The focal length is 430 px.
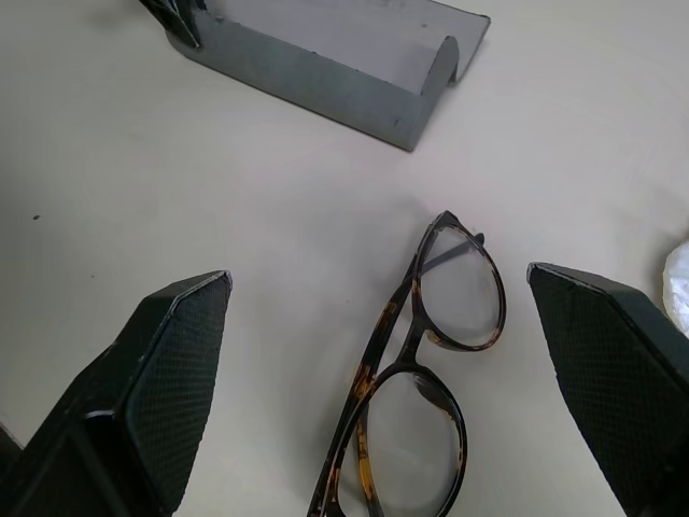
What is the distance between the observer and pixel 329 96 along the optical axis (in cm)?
20.8

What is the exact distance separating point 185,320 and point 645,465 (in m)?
0.077

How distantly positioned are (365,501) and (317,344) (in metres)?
0.056

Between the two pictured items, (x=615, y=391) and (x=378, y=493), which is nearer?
(x=615, y=391)

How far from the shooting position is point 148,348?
64 mm

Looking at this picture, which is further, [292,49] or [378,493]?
[292,49]

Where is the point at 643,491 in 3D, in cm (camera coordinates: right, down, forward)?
(4.6, 3.5, 6.3)

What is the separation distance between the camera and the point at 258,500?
13.6cm

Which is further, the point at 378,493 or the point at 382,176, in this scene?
the point at 382,176

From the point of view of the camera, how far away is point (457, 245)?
0.187 meters

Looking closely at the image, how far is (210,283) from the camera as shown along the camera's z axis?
0.282 feet

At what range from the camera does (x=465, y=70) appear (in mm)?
239

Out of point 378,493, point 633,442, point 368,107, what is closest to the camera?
point 633,442

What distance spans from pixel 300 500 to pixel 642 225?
191mm

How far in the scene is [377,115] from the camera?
20.3cm

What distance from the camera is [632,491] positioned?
66 mm

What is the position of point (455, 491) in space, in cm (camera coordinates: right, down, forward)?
(3.8, 7.5, 13.5)

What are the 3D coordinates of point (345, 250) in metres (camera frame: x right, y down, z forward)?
(0.003, -0.004, 0.184)

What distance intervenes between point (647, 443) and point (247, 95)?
0.747 ft

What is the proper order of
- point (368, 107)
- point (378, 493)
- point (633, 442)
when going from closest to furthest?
point (633, 442), point (378, 493), point (368, 107)

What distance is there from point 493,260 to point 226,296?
0.419ft

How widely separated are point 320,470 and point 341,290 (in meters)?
0.067

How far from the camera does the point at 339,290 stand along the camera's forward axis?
0.175m
